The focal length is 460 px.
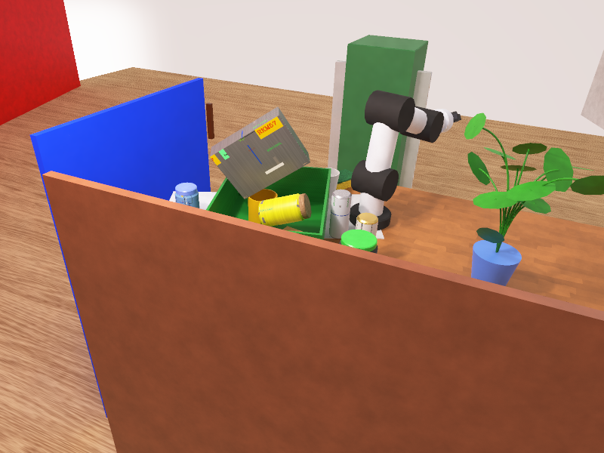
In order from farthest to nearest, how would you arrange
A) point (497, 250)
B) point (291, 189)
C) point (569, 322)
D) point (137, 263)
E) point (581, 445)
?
point (291, 189)
point (497, 250)
point (137, 263)
point (581, 445)
point (569, 322)

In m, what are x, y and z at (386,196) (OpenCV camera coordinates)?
(0.238, -0.084, 1.295)

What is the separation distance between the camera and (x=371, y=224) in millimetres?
1116

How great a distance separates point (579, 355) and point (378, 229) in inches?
30.53

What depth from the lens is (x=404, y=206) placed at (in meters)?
1.483

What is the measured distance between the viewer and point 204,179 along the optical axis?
6.293ft

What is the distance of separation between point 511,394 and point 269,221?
730mm

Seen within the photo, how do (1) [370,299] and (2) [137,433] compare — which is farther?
(2) [137,433]

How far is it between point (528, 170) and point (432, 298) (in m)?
0.628

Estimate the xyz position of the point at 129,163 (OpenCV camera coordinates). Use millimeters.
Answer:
(-557, -203, 1477)

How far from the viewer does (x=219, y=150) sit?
1.210 m

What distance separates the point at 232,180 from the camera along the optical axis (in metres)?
1.263

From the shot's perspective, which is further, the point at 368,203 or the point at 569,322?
the point at 368,203

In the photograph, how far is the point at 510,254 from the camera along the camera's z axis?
1.080 metres

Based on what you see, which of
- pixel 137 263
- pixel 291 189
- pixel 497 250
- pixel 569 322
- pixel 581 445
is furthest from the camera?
pixel 291 189

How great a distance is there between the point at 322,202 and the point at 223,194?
0.337 metres

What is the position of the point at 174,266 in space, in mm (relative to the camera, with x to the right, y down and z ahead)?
(-228, 72, 814)

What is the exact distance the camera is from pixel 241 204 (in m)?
1.435

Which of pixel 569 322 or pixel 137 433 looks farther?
pixel 137 433

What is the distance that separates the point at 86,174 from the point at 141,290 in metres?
0.606

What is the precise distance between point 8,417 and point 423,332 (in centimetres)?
171.2

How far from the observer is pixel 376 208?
1.325 meters

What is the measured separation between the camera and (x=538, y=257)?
1252mm
